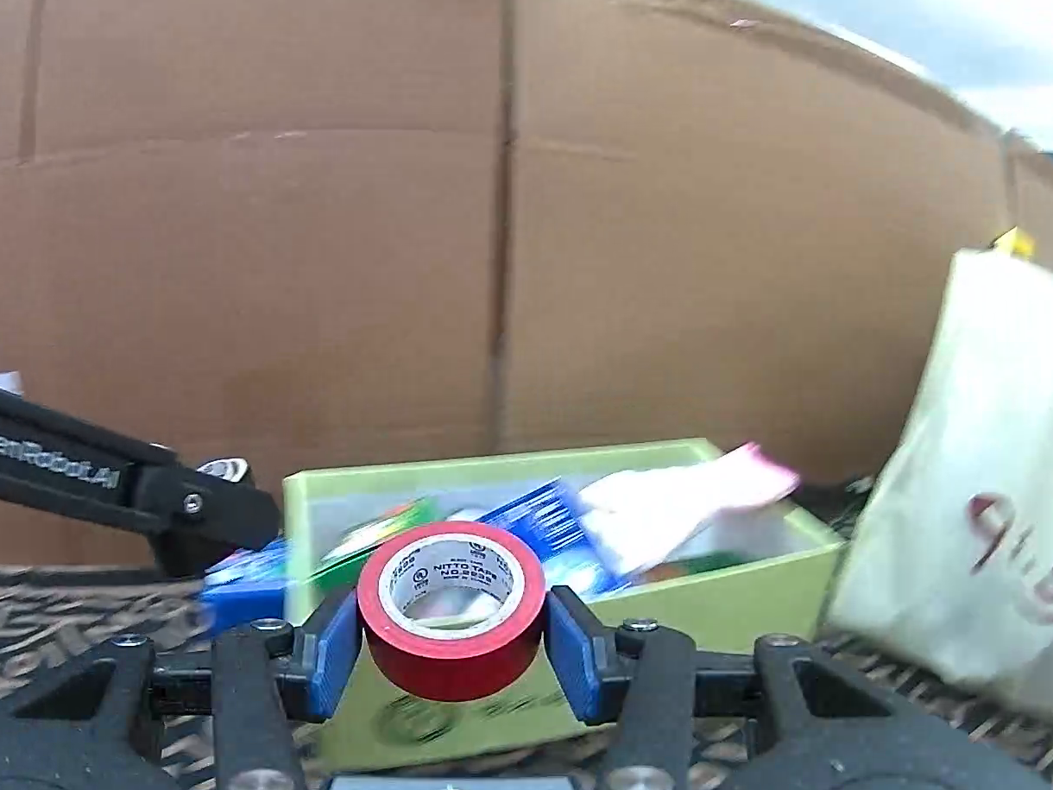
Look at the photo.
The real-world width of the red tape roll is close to 3.4 cm.
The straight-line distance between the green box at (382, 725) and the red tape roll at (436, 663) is 16.3 cm.
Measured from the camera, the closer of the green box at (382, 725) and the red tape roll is the red tape roll.
